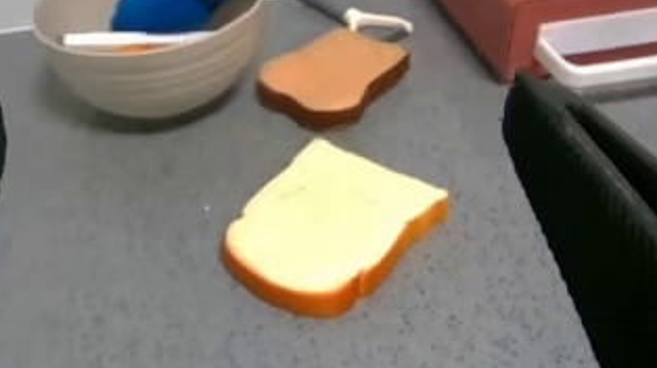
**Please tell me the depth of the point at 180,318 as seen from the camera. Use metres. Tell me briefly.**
The depth is 0.412 m.

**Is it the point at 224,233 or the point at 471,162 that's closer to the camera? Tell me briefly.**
the point at 224,233

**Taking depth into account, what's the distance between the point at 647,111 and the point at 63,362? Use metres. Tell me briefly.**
0.468 m or so.

